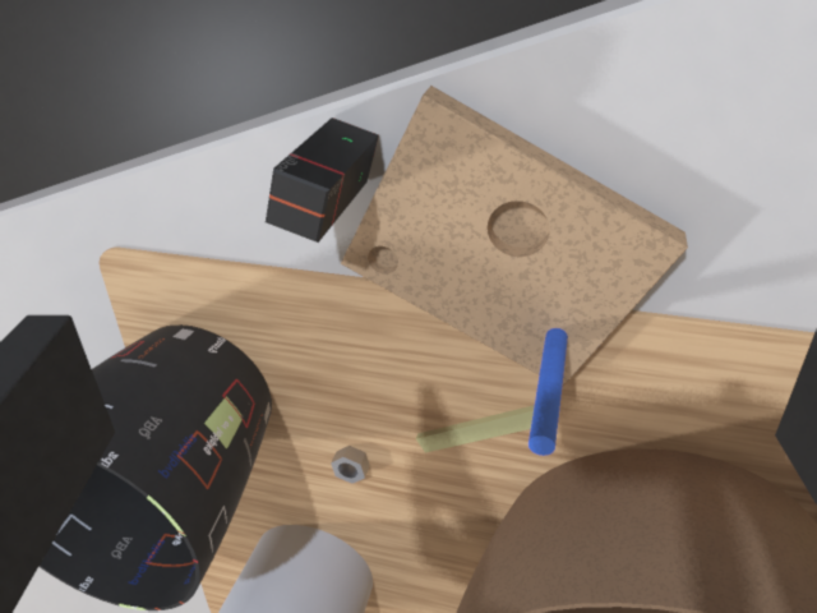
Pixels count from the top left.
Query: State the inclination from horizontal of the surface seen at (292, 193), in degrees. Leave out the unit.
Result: 0
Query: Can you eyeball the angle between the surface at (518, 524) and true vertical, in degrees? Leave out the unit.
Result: 13
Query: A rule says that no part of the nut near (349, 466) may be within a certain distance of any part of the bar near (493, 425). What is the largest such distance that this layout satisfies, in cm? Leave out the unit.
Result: 3.3
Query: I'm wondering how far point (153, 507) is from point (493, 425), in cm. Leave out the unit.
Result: 17.1
